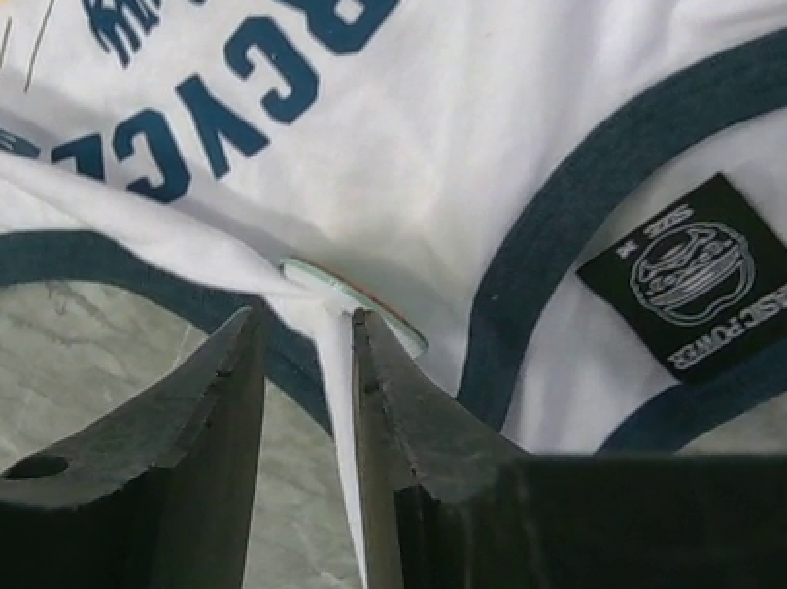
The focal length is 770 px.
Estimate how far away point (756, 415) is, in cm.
19.4
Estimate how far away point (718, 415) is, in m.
0.19
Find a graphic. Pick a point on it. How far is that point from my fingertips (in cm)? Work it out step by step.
Where the fingertips would meet: pixel (305, 326), depth ≈ 14.9 cm
Graphic: pixel (694, 273), depth ≈ 17.9 cm
Forward = object depth - fingertip depth = 17.9 - 14.9 = 3.0 cm
Right of the fingertips ≈ 9.1 cm
Down from the fingertips ≈ -0.9 cm
Total distance = √(forward² + right² + down²) = √(3.0² + 9.1² + (-0.9)²) = 9.6 cm
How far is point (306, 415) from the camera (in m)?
0.23
